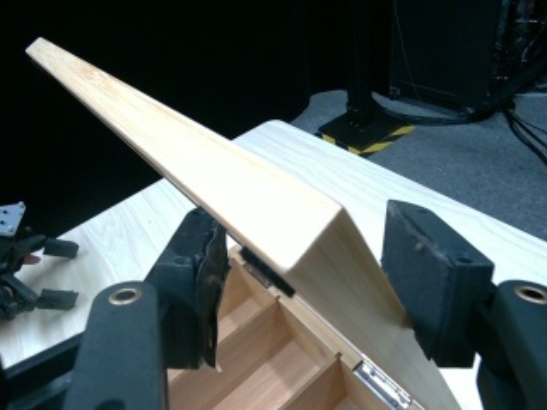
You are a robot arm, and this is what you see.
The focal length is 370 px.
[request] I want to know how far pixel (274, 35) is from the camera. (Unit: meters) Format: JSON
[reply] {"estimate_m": 1.385}
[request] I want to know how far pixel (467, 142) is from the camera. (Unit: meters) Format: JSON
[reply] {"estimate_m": 1.489}
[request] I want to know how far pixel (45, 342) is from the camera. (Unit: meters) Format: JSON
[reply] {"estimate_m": 0.420}
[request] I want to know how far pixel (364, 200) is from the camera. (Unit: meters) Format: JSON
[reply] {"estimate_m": 0.479}
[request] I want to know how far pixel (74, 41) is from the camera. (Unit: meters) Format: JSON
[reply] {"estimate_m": 0.929}
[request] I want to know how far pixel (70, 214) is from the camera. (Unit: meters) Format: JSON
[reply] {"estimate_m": 1.056}
